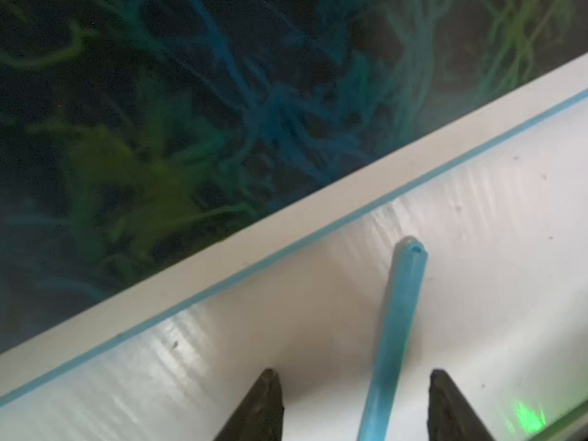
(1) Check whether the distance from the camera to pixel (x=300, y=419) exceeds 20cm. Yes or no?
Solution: no
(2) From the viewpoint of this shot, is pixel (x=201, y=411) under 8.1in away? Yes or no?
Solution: yes
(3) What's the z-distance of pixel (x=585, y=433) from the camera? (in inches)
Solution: Somewhere near 4.2in.
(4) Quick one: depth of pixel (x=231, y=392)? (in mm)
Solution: 95mm.
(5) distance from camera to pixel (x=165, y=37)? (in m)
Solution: 0.068m from the camera.
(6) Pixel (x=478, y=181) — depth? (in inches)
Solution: Approximately 3.2in.
